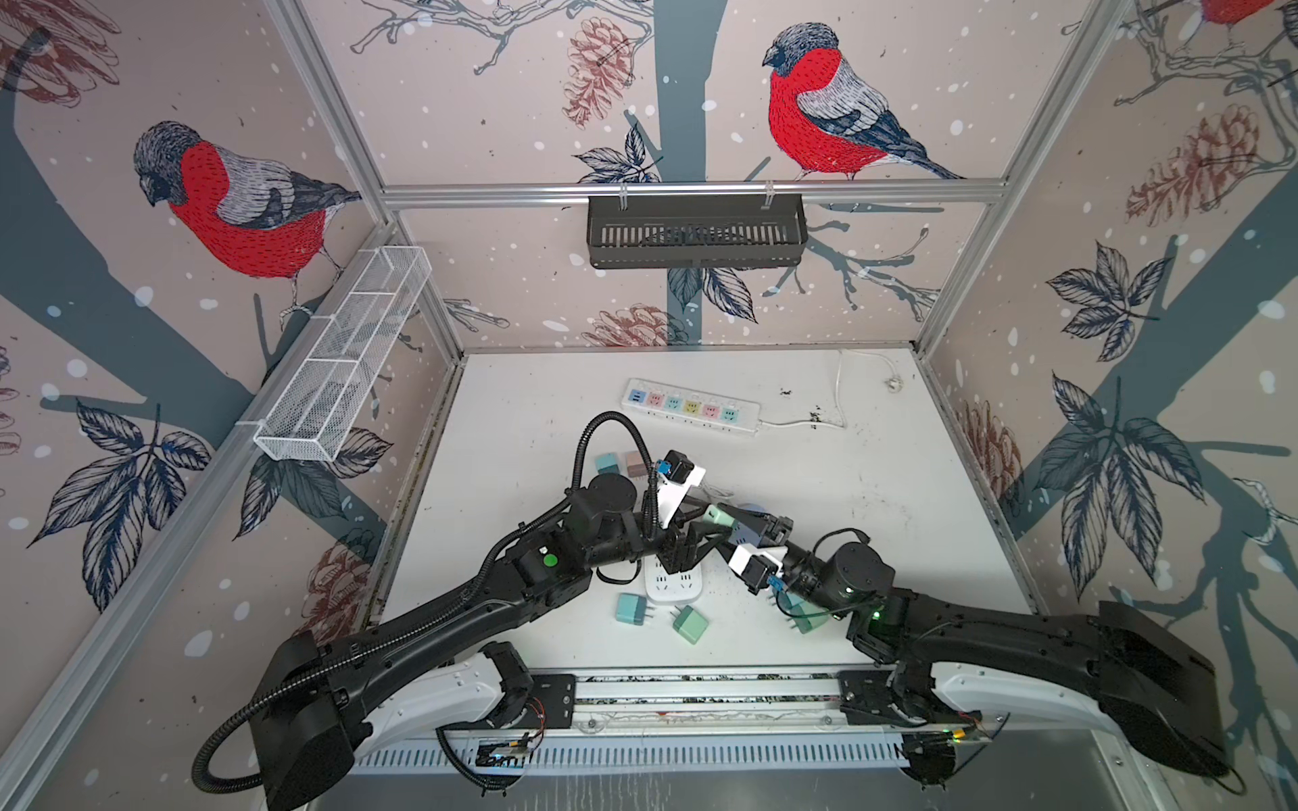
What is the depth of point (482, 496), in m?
0.98
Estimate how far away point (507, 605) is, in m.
0.50
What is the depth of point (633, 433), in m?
0.59
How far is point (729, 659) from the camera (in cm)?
78.9
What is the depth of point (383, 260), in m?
0.93
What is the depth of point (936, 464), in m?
1.01
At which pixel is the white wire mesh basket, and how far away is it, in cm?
(329, 393), 74.5 cm
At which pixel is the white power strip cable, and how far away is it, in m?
(865, 353), 1.200 m
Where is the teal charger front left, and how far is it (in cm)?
(632, 609), 82.0 cm
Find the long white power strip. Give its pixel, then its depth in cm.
(687, 405), 108.8 cm
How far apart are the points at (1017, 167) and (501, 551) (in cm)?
107.3
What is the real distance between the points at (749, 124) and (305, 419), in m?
0.87
